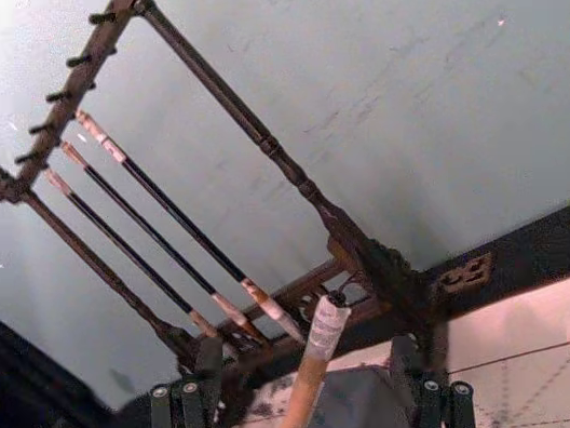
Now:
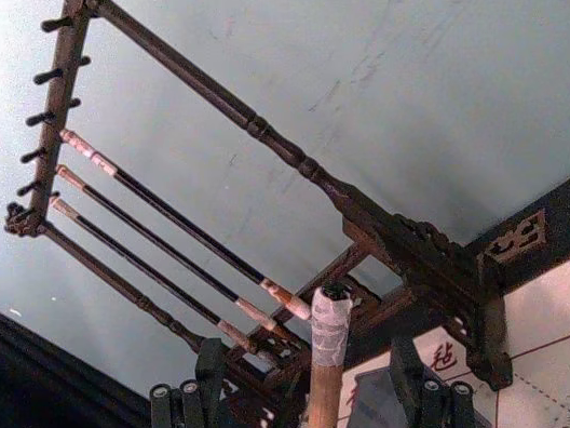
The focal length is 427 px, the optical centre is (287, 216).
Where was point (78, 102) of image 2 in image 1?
[94, 85]
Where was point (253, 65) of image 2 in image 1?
[261, 82]
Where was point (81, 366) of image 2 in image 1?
[14, 339]
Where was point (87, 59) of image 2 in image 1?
[115, 51]
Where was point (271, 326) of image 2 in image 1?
[241, 322]
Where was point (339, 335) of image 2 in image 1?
[335, 335]
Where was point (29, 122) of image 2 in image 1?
[48, 99]
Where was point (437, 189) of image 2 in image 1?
[404, 221]
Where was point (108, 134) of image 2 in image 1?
[102, 115]
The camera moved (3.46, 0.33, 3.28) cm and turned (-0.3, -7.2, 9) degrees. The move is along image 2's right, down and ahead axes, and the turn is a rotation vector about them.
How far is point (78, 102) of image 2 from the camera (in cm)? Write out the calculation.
Same point in image 1: (94, 85)
Lens distortion: small
Without the rotation = (94, 85) rotated by (0.3, 7.2, -9) degrees = (138, 115)
Shift in x = 138 - 78 = 60 px
Pixels from centre = 138 - 287 = -149 px
Depth = (focal length * move right - pixels from centre * move ahead) / shift = (427 * 3.46 - (-149) * 3.28) / 60 = (1477.42 - (-488.72)) / 60 = 1966.14 / 60 = 32.8 cm
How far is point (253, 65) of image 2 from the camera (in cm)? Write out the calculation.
Same point in image 1: (261, 82)
Lens distortion: small
Without the rotation = (261, 82) rotated by (0.3, 7.2, -9) degrees = (294, 81)
Shift in x = 294 - 253 = 41 px
Pixels from centre = 294 - 287 = 7 px
Depth = (focal length * move right - pixels from centre * move ahead) / shift = (427 * 3.46 - 7 * 3.28) / 41 = (1477.42 - 22.96) / 41 = 1454.46 / 41 = 35.5 cm
